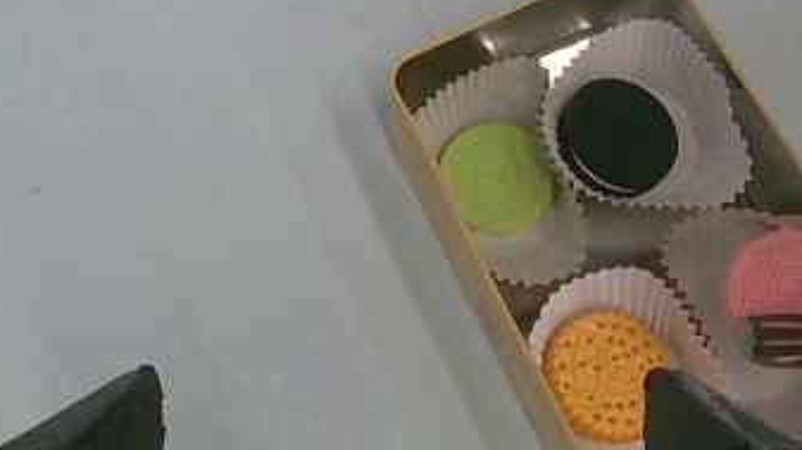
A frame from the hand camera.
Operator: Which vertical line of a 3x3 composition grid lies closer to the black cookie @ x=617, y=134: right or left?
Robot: Right.
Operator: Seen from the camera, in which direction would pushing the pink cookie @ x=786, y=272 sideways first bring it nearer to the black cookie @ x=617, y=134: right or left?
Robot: Left.
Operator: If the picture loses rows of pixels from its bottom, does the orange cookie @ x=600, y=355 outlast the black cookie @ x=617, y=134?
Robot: No.
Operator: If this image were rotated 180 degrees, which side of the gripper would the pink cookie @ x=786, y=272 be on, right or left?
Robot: Left.
